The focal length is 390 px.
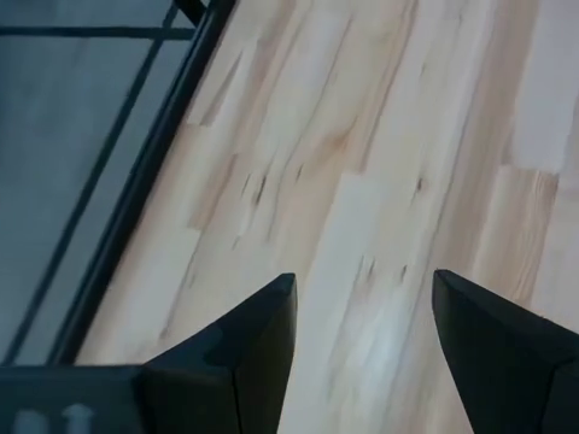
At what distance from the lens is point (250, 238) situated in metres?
0.38

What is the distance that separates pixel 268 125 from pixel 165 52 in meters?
1.80

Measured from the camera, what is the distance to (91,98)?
2119mm

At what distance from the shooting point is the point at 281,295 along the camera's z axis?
0.09 metres

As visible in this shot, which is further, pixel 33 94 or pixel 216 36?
pixel 33 94

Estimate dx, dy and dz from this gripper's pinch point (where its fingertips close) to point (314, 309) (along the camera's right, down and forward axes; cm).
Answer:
(0.1, 5.8, 22.4)

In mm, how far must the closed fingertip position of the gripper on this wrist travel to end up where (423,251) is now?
216

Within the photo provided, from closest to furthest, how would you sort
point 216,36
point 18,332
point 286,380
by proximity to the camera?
1. point 286,380
2. point 216,36
3. point 18,332

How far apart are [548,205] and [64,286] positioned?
6.232ft

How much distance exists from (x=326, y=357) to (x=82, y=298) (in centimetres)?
28.5

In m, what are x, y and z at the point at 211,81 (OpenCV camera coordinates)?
(-0.092, -0.163, 0.480)

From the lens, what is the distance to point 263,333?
2.89 inches

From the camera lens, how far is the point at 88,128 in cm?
204.2

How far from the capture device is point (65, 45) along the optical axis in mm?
2415

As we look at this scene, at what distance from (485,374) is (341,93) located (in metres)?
0.35

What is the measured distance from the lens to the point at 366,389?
293 millimetres

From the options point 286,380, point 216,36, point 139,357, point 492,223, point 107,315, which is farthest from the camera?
point 216,36

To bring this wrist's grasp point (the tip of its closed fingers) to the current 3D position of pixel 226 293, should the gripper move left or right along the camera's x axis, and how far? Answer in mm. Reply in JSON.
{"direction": "left", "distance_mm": 80}

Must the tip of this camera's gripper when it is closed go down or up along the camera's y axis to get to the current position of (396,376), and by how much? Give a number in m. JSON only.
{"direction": "down", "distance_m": 0.100}

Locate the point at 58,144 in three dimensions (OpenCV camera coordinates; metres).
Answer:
(-1.180, -0.375, 2.115)

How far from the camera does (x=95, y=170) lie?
1909 mm

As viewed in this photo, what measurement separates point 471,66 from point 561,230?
0.17 metres

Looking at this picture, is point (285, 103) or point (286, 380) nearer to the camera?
point (286, 380)

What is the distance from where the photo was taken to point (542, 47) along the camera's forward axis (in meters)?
0.31

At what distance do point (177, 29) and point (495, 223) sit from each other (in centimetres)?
206.4

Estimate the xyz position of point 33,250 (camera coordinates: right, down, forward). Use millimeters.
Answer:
(-1190, 155, 1927)

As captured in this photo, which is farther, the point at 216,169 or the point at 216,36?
the point at 216,36
